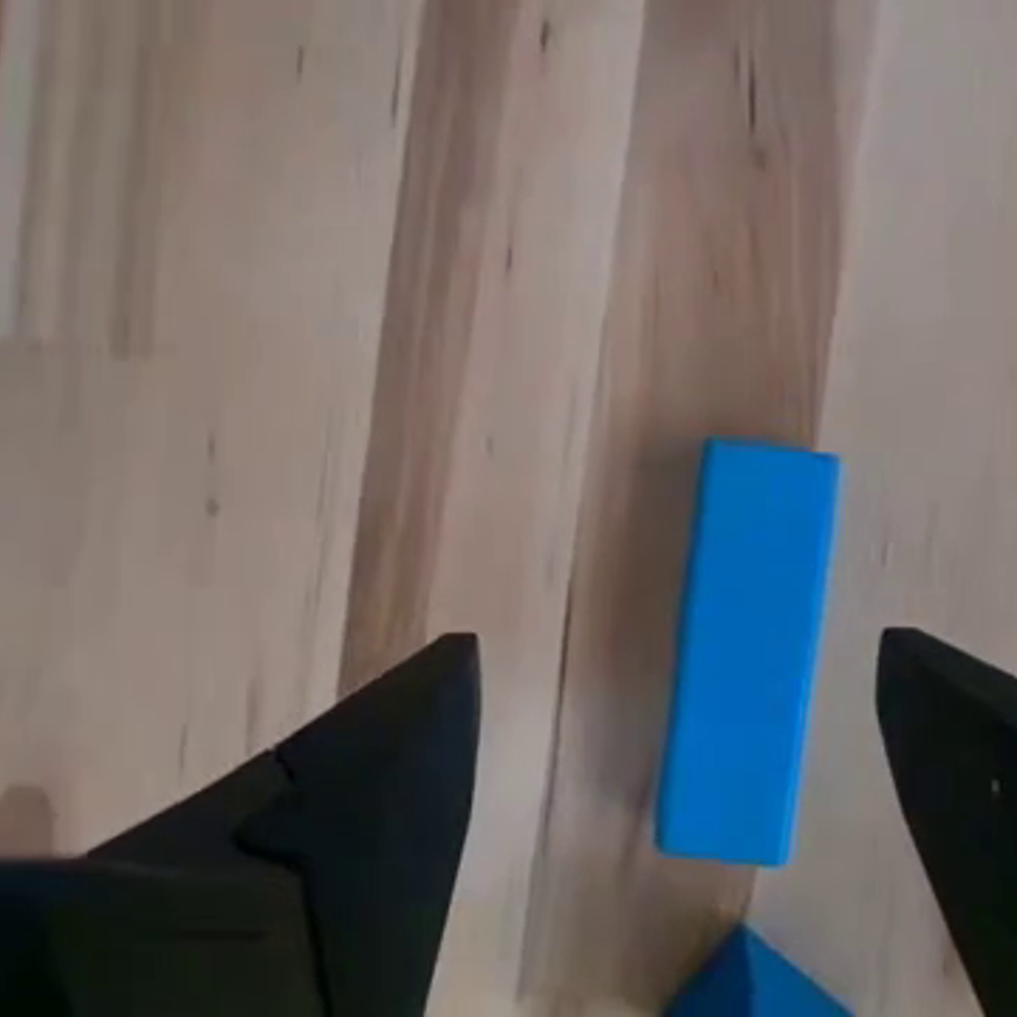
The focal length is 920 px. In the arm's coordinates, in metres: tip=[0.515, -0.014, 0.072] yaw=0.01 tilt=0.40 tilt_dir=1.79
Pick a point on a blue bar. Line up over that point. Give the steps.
Blue bar: at (750, 651)
Spot straight below the gripper: (687, 623)
Offset right in the image ~ 0.011 m
Offset up in the image ~ -0.005 m
Image right, in the arm's axes = (cos(yaw), sin(yaw)) = (cos(0.01), sin(0.01)) = (1.000, 0.010)
Image up, in the arm's axes = (-sin(yaw), cos(yaw)) = (-0.010, 1.000)
Move = offset right * image right + offset up * image up = 0.011 * (1.000, 0.010) + (-0.005) * (-0.010, 1.000) = (0.011, -0.005) m
Target = tip + move = (0.515, -0.014) + (0.011, -0.005) = (0.526, -0.019) m
Distance to move = sqrt(0.011**2 + (-0.005)**2) = 0.012 m
Lined up already (within 0.02 m)? 0.012 < 0.02, so yes
